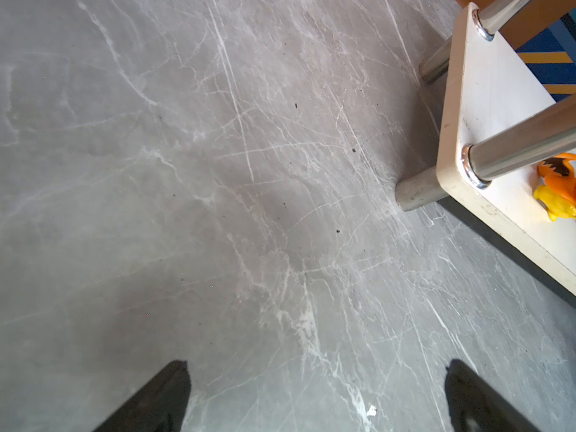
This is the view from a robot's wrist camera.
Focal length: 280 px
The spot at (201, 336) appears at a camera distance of one hundred forty-seven millimetres.
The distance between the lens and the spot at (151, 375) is one hundred thirty-five millimetres.
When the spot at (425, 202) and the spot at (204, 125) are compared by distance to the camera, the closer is the spot at (204, 125).
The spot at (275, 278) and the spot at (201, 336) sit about forty-eight millimetres from each other.
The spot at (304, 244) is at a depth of one hundred eighty-four millimetres.
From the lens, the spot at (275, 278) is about one hundred seventy millimetres away.
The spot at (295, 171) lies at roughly one hundred ninety-five millimetres from the camera.
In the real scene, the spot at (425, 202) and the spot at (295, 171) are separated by one hundred eight millimetres, point to point.
